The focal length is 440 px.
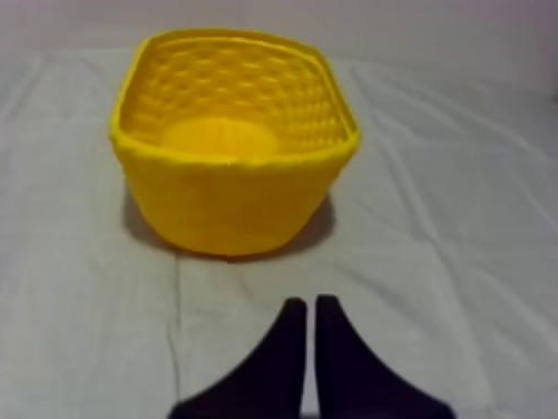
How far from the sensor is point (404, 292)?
34.2 centimetres

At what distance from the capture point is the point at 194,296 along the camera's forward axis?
0.312 m

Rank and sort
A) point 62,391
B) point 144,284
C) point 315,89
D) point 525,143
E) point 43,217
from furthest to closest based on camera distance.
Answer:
point 525,143
point 315,89
point 43,217
point 144,284
point 62,391

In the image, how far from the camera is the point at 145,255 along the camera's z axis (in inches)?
13.06

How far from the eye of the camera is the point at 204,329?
29.5cm

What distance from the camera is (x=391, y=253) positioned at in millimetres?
371

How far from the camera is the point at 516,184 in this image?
18.97 inches

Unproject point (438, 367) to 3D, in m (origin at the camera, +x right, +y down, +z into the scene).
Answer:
(0.117, 0.119, 0.293)

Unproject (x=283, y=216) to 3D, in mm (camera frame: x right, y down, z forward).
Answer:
(3, 5, 315)

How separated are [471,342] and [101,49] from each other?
23.62 inches

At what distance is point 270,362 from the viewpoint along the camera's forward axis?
8.1 centimetres

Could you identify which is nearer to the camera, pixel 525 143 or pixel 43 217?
pixel 43 217

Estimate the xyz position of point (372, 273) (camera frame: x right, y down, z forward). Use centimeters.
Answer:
(7.7, 5.3, 35.2)

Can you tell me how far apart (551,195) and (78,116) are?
1.938 ft

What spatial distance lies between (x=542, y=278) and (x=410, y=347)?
0.602ft

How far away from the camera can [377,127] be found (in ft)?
1.686

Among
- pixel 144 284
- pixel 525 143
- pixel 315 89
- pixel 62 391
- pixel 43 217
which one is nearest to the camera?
pixel 62 391

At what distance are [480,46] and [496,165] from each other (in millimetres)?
283

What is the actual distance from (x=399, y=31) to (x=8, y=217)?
0.598 meters

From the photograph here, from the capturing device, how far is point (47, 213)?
0.345m

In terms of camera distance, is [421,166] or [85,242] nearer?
[85,242]

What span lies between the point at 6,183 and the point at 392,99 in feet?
1.618

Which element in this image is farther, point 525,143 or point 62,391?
point 525,143
